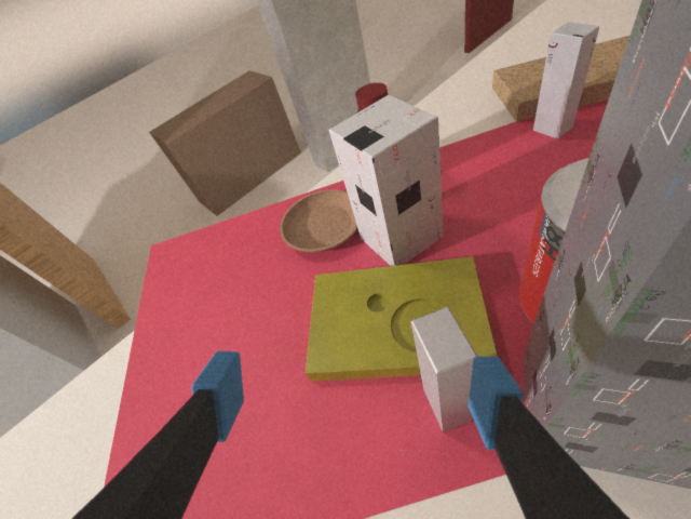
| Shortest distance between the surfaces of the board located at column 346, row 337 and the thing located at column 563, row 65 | 19.8 cm |
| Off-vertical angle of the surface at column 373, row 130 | 90° |
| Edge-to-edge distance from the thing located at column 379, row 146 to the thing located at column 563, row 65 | 18.0 cm |
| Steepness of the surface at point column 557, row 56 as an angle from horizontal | 90° |
